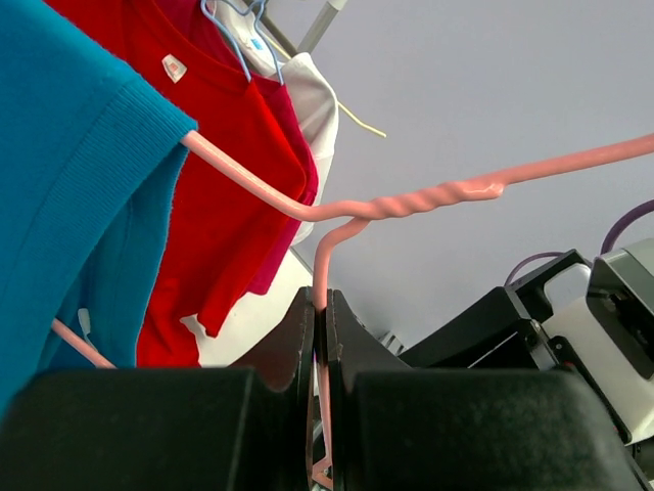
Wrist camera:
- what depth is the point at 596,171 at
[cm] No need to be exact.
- The depth is 65 centimetres.
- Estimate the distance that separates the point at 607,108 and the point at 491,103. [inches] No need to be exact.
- Around 7 inches, point to point.
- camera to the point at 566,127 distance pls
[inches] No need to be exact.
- Roughly 26 inches from the viewpoint.
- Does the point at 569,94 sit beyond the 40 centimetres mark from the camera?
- yes
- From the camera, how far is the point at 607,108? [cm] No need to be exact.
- Around 62 centimetres.
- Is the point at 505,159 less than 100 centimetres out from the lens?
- yes
